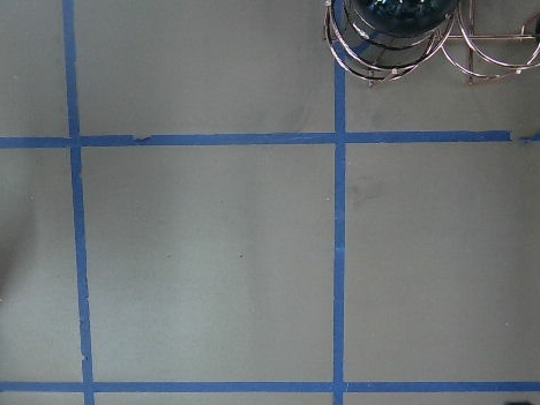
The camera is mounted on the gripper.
> What's the distance from my viewpoint to the point at column 261, row 391? (Unit: cm) Answer in a sentence.
I'd say 51.6 centimetres.
> Measure the point at column 2, row 404 to the point at column 6, row 52, straight line. (Unit: cm) Answer in a sentence.
That's roughly 34.0 centimetres.
> In three-dimensional space, how far apart are the point at column 261, row 391 and the point at column 8, row 163? (Unit: cm) Tell me briefly.
About 32.2 centimetres, straight-line.
> What's the z-distance of the point at column 6, row 52 from the camera? (Unit: cm) Answer in a sentence.
The point at column 6, row 52 sits about 50.0 centimetres away.
> How far does the point at column 289, row 397 lie from the point of view of this shot? (Unit: cm) Answer in a sentence.
It's about 51.4 centimetres away.
> Let me know the depth of the point at column 329, row 216. (Unit: cm) Answer in a sentence.
The depth is 49.3 centimetres.
> How far is the point at column 8, row 163 from where the picture was taken? (Unit: cm) Answer in a sentence.
It's roughly 51.1 centimetres from the lens.
